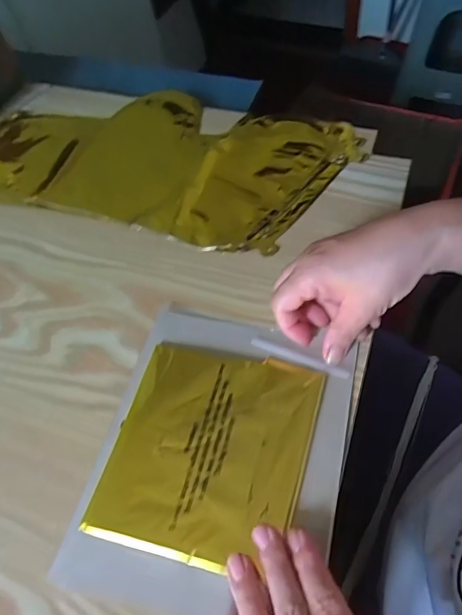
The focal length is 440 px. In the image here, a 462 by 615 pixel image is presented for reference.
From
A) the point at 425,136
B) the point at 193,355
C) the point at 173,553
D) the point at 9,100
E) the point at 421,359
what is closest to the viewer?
the point at 173,553

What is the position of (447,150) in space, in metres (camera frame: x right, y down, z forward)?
(0.480, -0.349, 0.917)

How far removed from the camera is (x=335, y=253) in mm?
291

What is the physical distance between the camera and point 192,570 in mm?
267

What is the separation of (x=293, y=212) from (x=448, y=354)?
1.850ft

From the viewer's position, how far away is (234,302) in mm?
374

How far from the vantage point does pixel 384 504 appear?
0.468m

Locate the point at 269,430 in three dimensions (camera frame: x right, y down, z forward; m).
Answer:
(0.028, 0.086, 0.305)

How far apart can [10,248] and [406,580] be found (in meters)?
0.459

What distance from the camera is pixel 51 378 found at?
1.181 ft

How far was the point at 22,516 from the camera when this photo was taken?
0.306m

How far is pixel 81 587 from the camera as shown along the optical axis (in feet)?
0.899

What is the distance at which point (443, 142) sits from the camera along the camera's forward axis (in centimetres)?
90.7

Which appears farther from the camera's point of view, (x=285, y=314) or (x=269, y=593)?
(x=285, y=314)

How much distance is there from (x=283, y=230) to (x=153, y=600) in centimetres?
29.9

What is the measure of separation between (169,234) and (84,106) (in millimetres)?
272

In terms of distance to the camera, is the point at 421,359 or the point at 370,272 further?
the point at 421,359

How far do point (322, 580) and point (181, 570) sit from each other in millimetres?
87

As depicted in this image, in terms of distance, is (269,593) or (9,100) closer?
(269,593)

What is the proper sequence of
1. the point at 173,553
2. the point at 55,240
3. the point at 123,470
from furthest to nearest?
1. the point at 55,240
2. the point at 123,470
3. the point at 173,553

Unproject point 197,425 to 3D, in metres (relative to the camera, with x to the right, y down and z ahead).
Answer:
(-0.022, 0.083, 0.314)

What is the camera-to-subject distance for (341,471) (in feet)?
0.947

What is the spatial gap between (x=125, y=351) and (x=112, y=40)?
153.7 cm
